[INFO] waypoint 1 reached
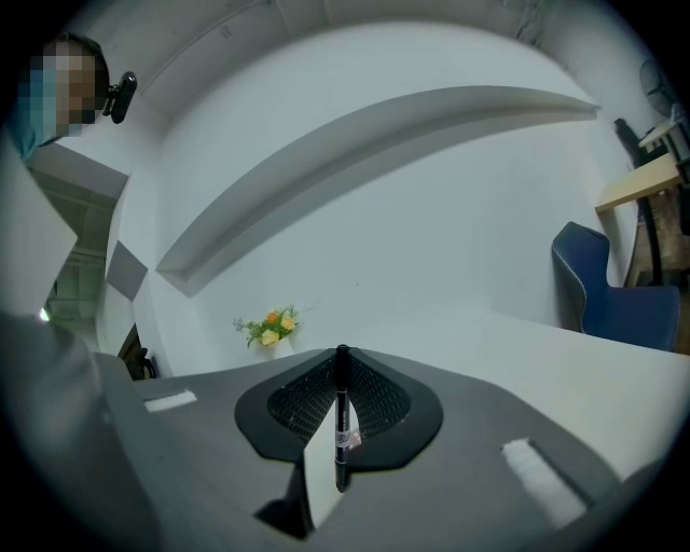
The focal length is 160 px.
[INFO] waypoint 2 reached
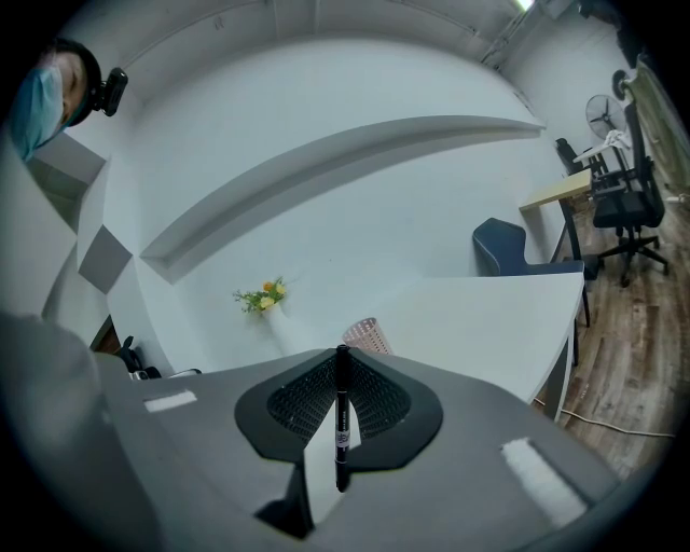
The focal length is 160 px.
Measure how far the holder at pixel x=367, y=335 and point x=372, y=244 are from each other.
The distance from the holder at pixel x=367, y=335 to point x=372, y=244 is 47.2 centimetres.
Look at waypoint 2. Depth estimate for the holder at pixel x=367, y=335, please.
The depth of the holder at pixel x=367, y=335 is 31.5 centimetres.
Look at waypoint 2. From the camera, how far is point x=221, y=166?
The scene depth at point x=221, y=166 is 49.1 centimetres.
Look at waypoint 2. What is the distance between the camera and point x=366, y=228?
The camera's distance to point x=366, y=228 comes out to 71.2 centimetres.
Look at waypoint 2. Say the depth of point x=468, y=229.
Point x=468, y=229 lies at roughly 77.9 centimetres from the camera.
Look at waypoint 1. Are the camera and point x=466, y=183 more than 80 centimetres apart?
No.
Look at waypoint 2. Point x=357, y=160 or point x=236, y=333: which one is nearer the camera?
Between point x=357, y=160 and point x=236, y=333, the one that comes first in depth is point x=236, y=333.
